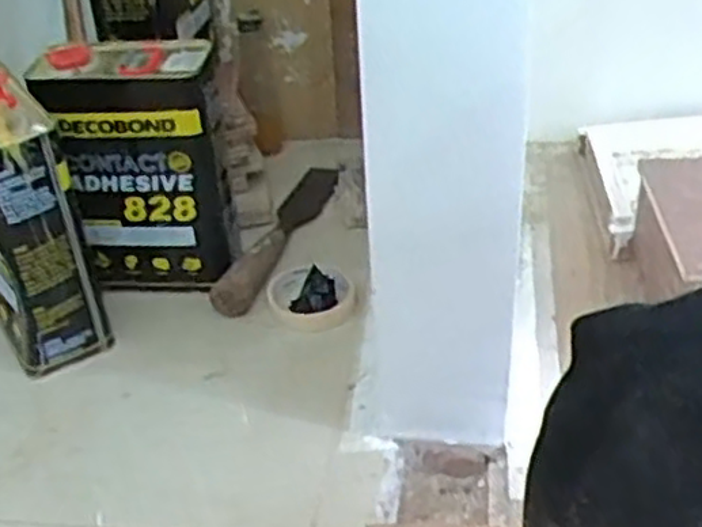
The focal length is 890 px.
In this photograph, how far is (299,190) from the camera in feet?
3.68

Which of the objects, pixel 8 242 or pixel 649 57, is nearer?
pixel 8 242

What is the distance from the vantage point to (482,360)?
0.72m

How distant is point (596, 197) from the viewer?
42.80 inches

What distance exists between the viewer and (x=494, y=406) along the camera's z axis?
0.73 m

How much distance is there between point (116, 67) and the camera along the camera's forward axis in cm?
86.7

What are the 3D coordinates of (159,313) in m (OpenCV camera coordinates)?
(-0.202, 0.052, 0.943)

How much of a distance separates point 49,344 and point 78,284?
0.244 feet

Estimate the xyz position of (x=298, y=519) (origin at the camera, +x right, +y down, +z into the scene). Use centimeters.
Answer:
(-4.2, 20.1, 70.3)

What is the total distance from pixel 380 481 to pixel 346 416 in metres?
0.08

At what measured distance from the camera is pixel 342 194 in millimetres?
1099

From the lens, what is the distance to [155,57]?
2.914ft

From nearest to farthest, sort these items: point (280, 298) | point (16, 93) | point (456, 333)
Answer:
point (456, 333), point (16, 93), point (280, 298)

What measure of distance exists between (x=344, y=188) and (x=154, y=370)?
1.198 ft

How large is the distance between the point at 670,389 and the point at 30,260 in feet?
2.28

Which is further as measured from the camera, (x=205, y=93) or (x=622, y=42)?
(x=622, y=42)

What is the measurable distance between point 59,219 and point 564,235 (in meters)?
0.56

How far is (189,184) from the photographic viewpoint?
2.923 ft

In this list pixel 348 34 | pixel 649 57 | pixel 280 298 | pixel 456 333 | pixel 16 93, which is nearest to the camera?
pixel 456 333

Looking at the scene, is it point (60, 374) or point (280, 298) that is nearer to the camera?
point (60, 374)

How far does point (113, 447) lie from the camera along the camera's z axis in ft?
2.54

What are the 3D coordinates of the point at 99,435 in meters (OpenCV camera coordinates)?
(-0.222, 0.152, 0.792)

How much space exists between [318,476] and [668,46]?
2.224 ft
